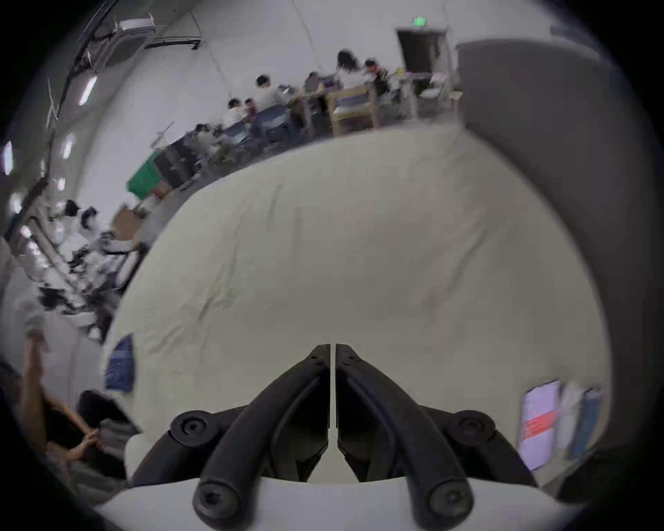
Looking at this photo, what's the depth of pixel (328, 184) in cm? No need to be exact. Answer in a sentence.
Answer:
As far as I can tell, pixel (328, 184) is 70 cm from the camera.
Looking at this photo, what's the depth of pixel (390, 238) in cm? No need to be exact. Answer in a sentence.
Answer:
The estimated depth of pixel (390, 238) from the camera is 47 cm.
Tell me how far it is between pixel (457, 237) and pixel (205, 166). I need it in cm. No need to be exact. Answer in a sentence.
Answer:
Pixel (205, 166) lies at a distance from pixel (457, 237) of about 436 cm.
How far does the camera sit from pixel (457, 237) in cm? No need to be exact. Tell me briefly.
Answer:
The distance from the camera to pixel (457, 237) is 41 cm.
From this vantage point, how far off is pixel (205, 166) in cm? No need to be exact. Tell me briefly.
Answer:
The depth of pixel (205, 166) is 310 cm.
what depth is pixel (309, 111) at
I need it in cm. No need to be exact. Tell me briefly.
Answer:
The depth at pixel (309, 111) is 264 cm.
Give the depth of pixel (448, 354) relative to the camera. I need it in cm. No need to be exact. Tell me briefly.
Answer:
The distance between the lens and pixel (448, 354) is 28 cm.
What's the depth of pixel (437, 242) in this frame in cm? No need to be exact. Tell me briefly.
Answer:
The camera is separated from pixel (437, 242) by 42 cm.
